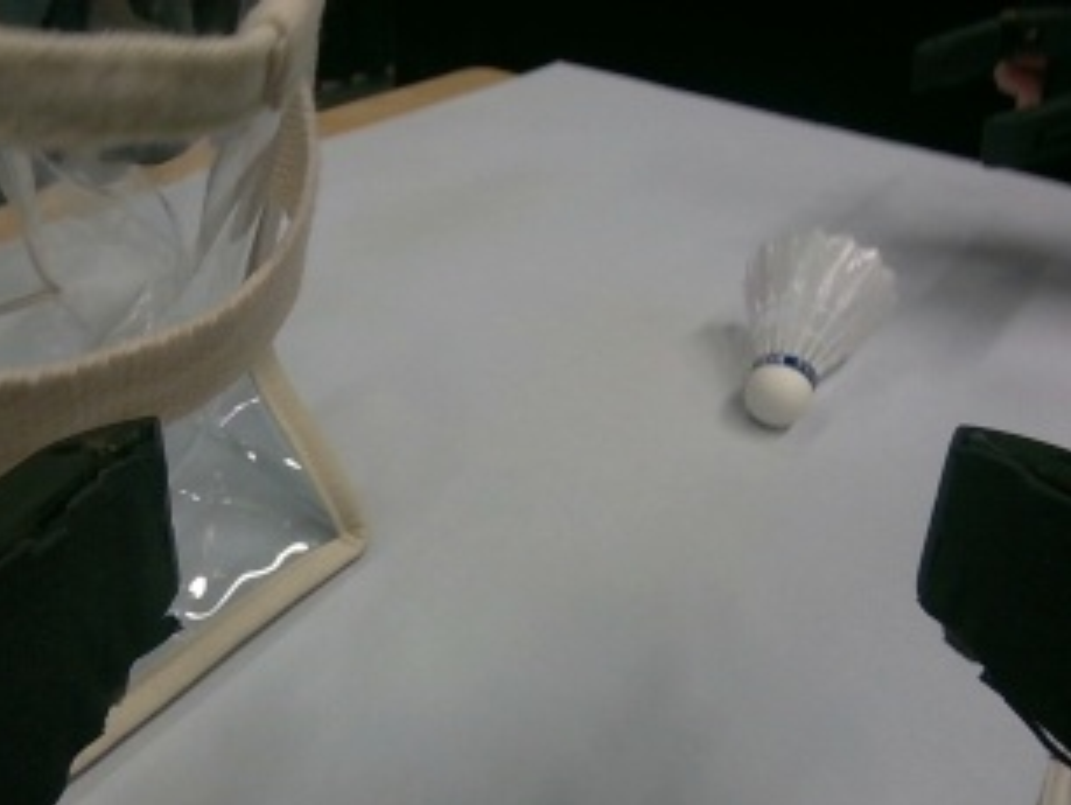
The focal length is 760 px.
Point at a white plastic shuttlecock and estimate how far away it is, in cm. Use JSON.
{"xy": [817, 281], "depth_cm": 31.4}
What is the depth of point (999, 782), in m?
0.20
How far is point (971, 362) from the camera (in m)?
0.35
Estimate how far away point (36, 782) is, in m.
0.07
